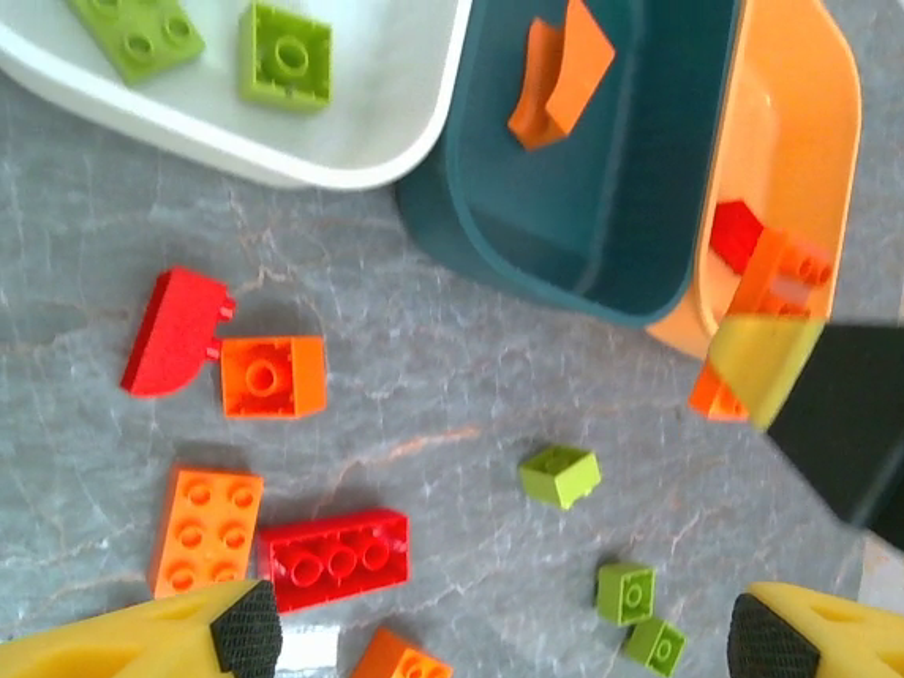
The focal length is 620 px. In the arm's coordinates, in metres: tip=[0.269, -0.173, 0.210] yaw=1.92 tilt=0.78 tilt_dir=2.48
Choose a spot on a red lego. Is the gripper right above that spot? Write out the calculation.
Red lego: at (185, 307)
Spot straight below the gripper: (190, 446)
Offset right in the image: about -0.006 m
Offset up in the image: about 0.054 m
Image right, in the arm's axes = (cos(yaw), sin(yaw)) = (cos(1.92), sin(1.92)) = (-0.342, 0.940)
Image up, in the arm's axes = (-sin(yaw), cos(yaw)) = (-0.940, -0.342)
Move = offset right * image right + offset up * image up = -0.006 * (-0.342, 0.940) + 0.054 * (-0.940, -0.342) = (-0.049, -0.024) m
Target = tip + move = (0.269, -0.173) + (-0.049, -0.024) = (0.220, -0.197) m
Length of the move = sqrt((-0.049)^2 + (-0.024)^2) = 0.055 m
Lined up (within 0.02 m)? 0.055 >= 0.02, so no
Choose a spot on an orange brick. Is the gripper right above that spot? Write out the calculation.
Orange brick: at (271, 375)
Spot straight below the gripper: (190, 446)
Offset right in the image: about 0.027 m
Offset up in the image: about 0.028 m
Image right, in the arm's axes = (cos(yaw), sin(yaw)) = (cos(1.92), sin(1.92)) = (-0.342, 0.940)
Image up, in the arm's axes = (-sin(yaw), cos(yaw)) = (-0.940, -0.342)
Move = offset right * image right + offset up * image up = 0.027 * (-0.342, 0.940) + 0.028 * (-0.940, -0.342) = (-0.036, 0.016) m
Target = tip + move = (0.269, -0.173) + (-0.036, 0.016) = (0.233, -0.157) m
Length of the move = sqrt((-0.036)^2 + 0.016^2) = 0.039 m
Lined up (within 0.02 m)? 0.039 >= 0.02, so no
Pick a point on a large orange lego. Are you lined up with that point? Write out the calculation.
Large orange lego: at (210, 514)
Spot straight below the gripper: (190, 446)
Offset right in the image: about 0.003 m
Offset up in the image: about -0.024 m
Image right, in the arm's axes = (cos(yaw), sin(yaw)) = (cos(1.92), sin(1.92)) = (-0.342, 0.940)
Image up, in the arm's axes = (-sin(yaw), cos(yaw)) = (-0.940, -0.342)
Move = offset right * image right + offset up * image up = 0.003 * (-0.342, 0.940) + (-0.024) * (-0.940, -0.342) = (0.022, 0.011) m
Target = tip + move = (0.269, -0.173) + (0.022, 0.011) = (0.291, -0.162) m
Length of the move = sqrt(0.022^2 + 0.011^2) = 0.025 m
Lined up (within 0.02 m)? 0.025 >= 0.02, so no
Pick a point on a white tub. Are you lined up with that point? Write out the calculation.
White tub: at (397, 46)
Spot straight below the gripper: (190, 446)
Offset right in the image: about 0.084 m
Offset up in the image: about 0.169 m
Image right, in the arm's axes = (cos(yaw), sin(yaw)) = (cos(1.92), sin(1.92)) = (-0.342, 0.940)
Image up, in the arm's axes = (-sin(yaw), cos(yaw)) = (-0.940, -0.342)
Move = offset right * image right + offset up * image up = 0.084 * (-0.342, 0.940) + 0.169 * (-0.940, -0.342) = (-0.188, 0.021) m
Target = tip + move = (0.269, -0.173) + (-0.188, 0.021) = (0.081, -0.152) m
Length of the move = sqrt((-0.188)^2 + 0.021^2) = 0.189 m
Lined up (within 0.02 m)? 0.189 >= 0.02, so no
